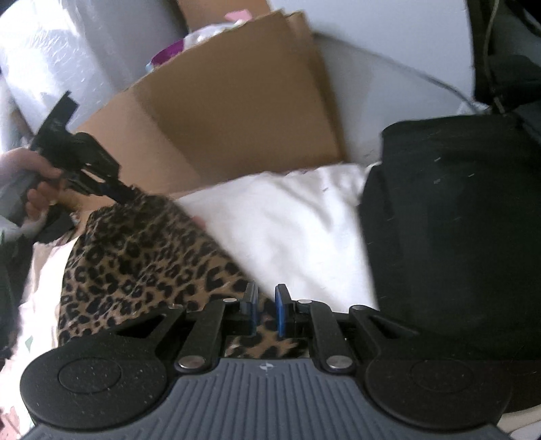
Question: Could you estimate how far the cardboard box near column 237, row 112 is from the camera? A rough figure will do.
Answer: about 285 millimeters

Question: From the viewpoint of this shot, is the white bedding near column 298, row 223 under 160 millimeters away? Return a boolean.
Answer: false

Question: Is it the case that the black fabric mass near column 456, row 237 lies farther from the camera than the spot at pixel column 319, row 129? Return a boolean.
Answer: false

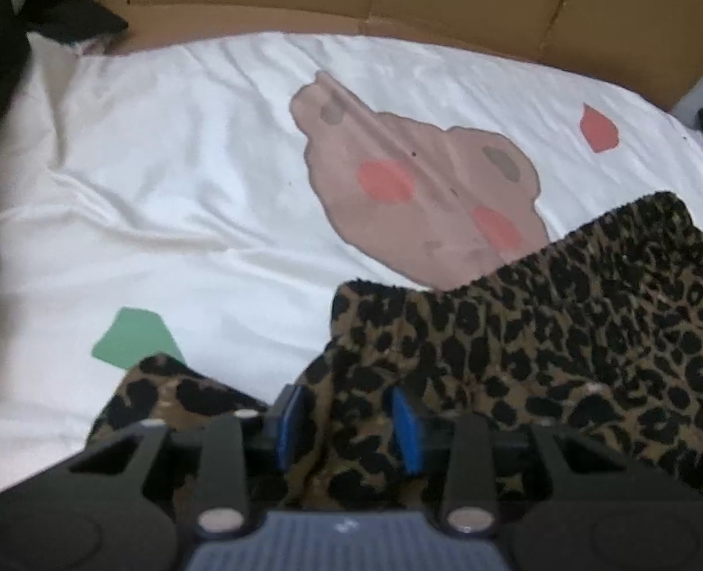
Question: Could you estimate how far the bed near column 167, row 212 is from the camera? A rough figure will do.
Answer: about 228 millimeters

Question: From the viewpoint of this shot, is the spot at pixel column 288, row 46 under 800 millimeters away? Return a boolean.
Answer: true

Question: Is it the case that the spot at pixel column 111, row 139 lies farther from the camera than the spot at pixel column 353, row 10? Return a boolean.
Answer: false

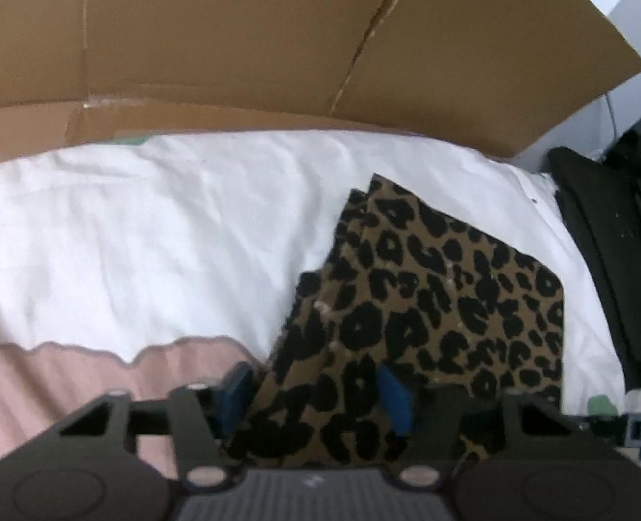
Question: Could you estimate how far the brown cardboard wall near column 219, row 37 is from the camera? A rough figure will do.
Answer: about 229 millimeters

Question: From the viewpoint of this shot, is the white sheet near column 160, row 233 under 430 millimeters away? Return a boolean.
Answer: true

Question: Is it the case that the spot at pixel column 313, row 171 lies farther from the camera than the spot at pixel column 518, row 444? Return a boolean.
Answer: true

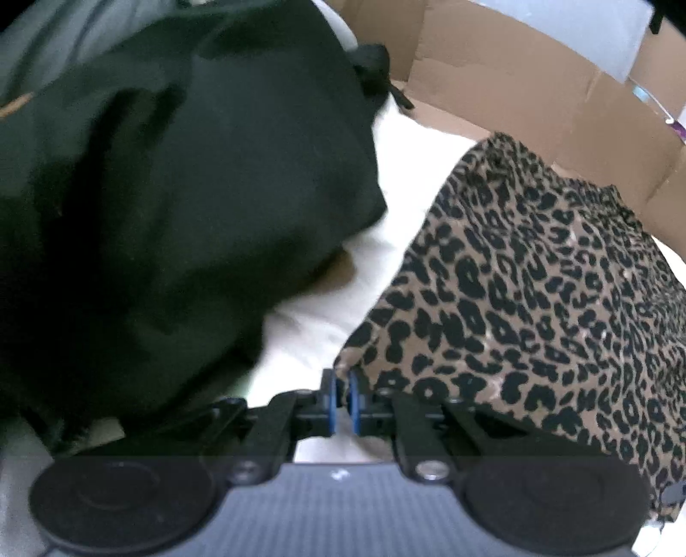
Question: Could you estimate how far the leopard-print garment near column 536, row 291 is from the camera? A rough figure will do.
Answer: about 222 millimeters

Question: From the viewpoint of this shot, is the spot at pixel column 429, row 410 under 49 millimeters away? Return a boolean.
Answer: false

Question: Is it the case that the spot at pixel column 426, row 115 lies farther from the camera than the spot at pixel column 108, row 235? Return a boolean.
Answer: true

